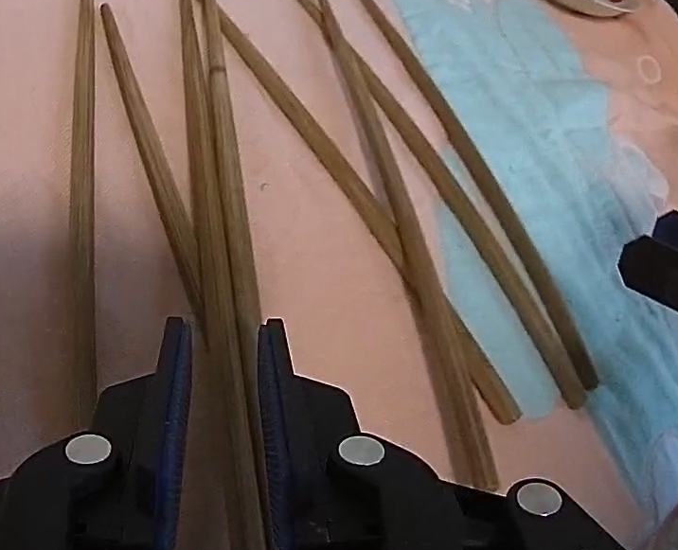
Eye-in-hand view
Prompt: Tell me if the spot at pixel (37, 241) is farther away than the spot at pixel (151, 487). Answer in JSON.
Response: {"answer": true}

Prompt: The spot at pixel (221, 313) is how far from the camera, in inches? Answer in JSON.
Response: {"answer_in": 6.1}

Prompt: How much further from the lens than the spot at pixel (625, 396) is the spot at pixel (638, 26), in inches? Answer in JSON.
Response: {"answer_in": 9.5}

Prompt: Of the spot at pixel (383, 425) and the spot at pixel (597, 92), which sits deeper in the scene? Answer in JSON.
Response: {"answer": "spot at pixel (597, 92)"}

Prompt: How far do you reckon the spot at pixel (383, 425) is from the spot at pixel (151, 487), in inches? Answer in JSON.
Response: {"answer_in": 3.8}

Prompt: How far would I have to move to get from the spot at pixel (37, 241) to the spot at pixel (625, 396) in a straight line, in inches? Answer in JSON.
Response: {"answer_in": 8.7}

